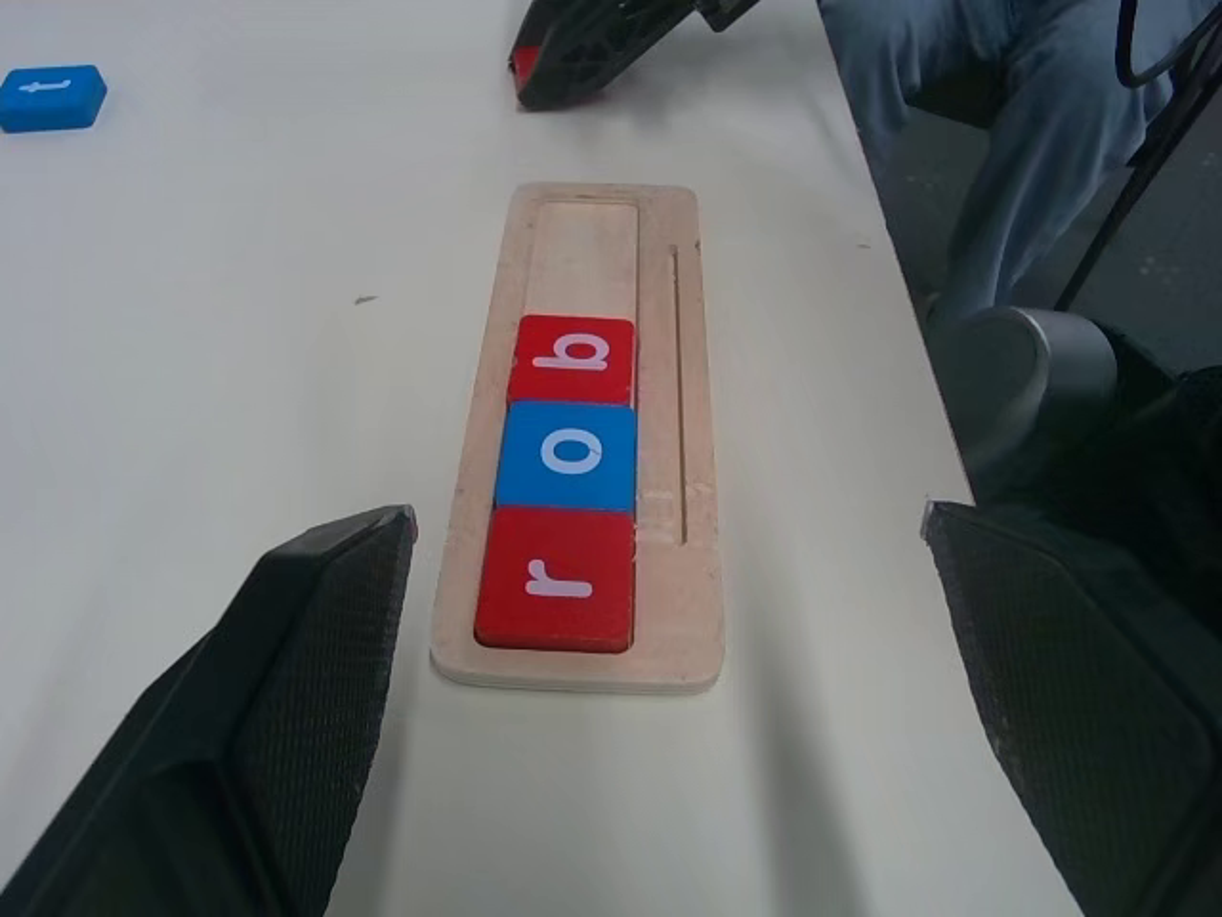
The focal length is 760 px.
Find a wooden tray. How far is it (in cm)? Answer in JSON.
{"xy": [587, 249], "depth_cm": 22.0}
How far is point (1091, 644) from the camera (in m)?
0.070
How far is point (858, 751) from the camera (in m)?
0.140
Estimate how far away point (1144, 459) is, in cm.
30.5
